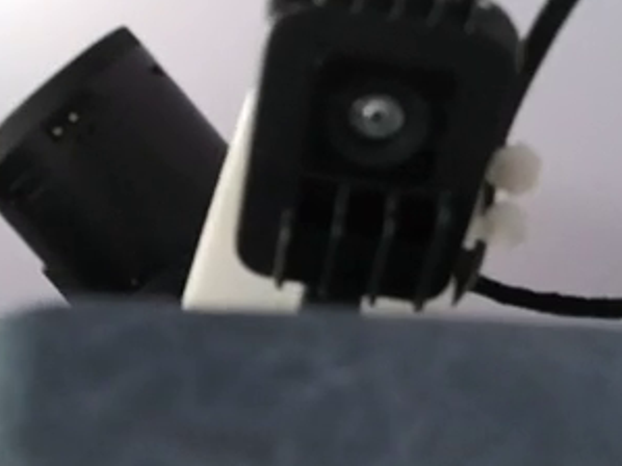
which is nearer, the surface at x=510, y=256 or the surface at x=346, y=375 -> The surface at x=510, y=256 and the surface at x=346, y=375 differ in depth, and the closer of them is the surface at x=346, y=375.
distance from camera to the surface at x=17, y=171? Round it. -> The image puts the surface at x=17, y=171 at a depth of 9 in.
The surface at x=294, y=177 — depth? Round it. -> The camera sees the surface at x=294, y=177 at a depth of 6 in.
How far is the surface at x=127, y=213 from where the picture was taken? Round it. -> Looking through the camera, the surface at x=127, y=213 is about 9 in away.
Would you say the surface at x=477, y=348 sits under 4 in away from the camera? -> yep
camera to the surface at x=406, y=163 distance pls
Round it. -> From where the picture was taken, the surface at x=406, y=163 is about 6 in away.
